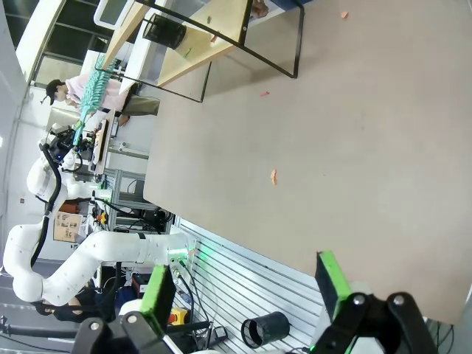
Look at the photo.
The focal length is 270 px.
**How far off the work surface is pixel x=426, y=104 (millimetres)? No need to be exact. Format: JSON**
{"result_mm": 0}

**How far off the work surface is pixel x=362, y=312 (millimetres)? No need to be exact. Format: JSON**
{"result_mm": 296}

